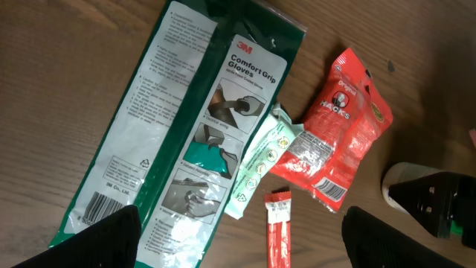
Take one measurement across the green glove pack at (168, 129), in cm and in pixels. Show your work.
Real size ≈ 12.7 cm
Endpoints: (118, 105), (239, 163)
Size in pixels = √((239 - 118)² + (163 - 105)²) = 134 px
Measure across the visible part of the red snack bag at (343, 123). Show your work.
Real size ≈ 15.4 cm
Endpoints: (304, 188), (371, 78)
Size in pixels = √((371 - 304)² + (188 - 78)²) = 129 px
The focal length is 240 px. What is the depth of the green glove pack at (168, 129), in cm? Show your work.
Distance = focal length · real size / size in pixels = 240 · 12.7 / 134 = 22.7 cm
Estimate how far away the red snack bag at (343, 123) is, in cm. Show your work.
Distance = focal length · real size / size in pixels = 240 · 15.4 / 129 = 28.7 cm
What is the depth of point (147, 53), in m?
0.230
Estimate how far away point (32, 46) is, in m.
0.210
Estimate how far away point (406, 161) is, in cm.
34.8
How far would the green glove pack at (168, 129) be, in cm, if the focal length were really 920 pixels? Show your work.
Distance = focal length · real size / size in pixels = 920 · 12.7 / 134 = 87.2 cm
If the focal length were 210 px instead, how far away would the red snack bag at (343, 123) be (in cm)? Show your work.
Distance = focal length · real size / size in pixels = 210 · 15.4 / 129 = 25.1 cm
